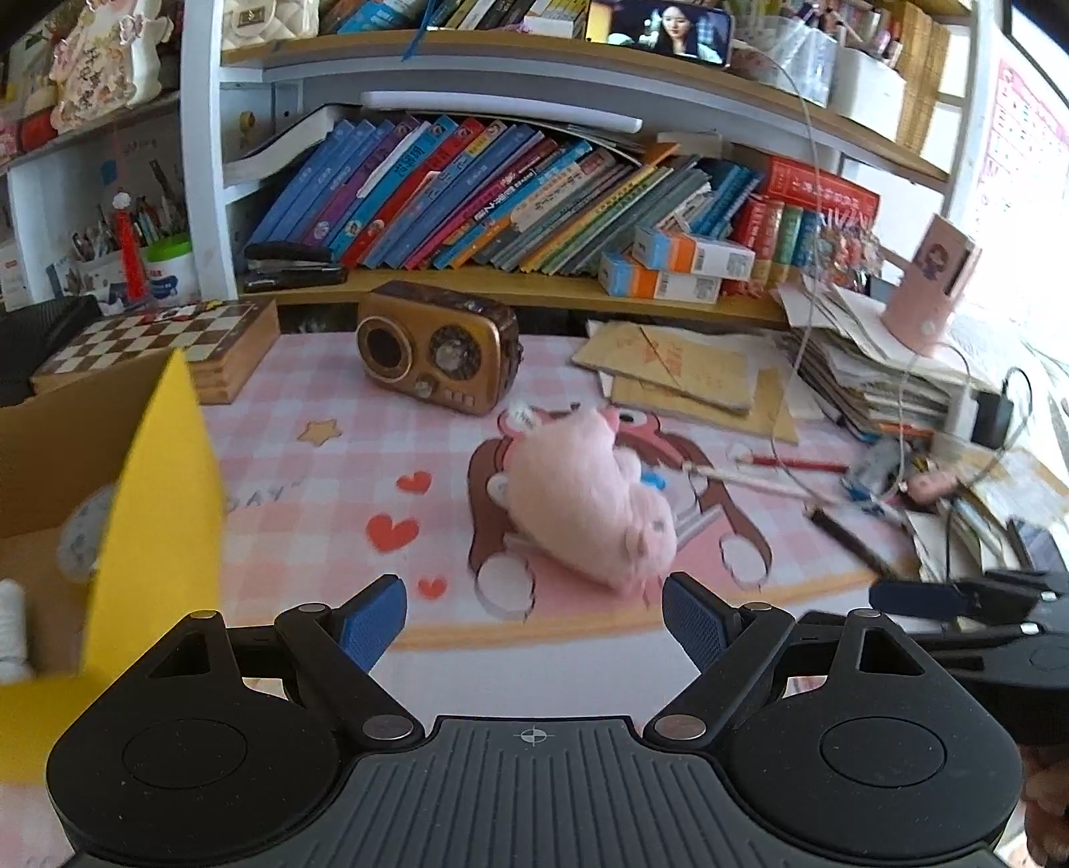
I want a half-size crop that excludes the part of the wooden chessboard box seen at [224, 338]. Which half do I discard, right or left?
left
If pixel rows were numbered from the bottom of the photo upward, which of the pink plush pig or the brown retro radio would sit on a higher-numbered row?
the brown retro radio
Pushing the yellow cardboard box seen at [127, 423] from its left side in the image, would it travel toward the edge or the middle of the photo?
the middle
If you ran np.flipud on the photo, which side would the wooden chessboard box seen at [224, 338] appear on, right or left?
left
